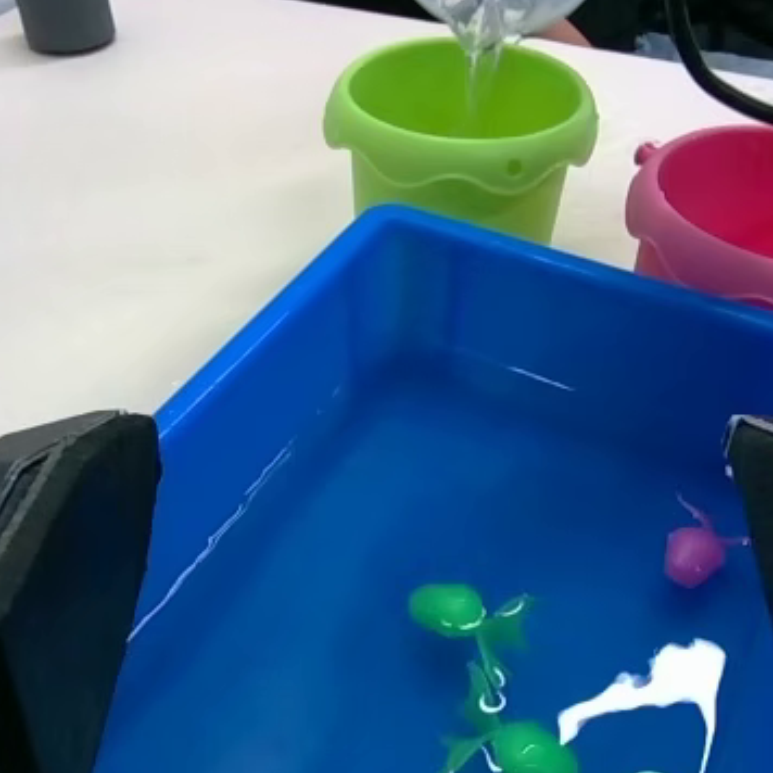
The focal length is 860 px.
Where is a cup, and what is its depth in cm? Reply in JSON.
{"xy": [485, 159], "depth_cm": 33.1}
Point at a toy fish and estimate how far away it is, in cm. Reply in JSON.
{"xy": [695, 550], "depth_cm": 27.9}
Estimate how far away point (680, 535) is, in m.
0.286
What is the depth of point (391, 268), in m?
0.325
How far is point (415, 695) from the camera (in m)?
0.251
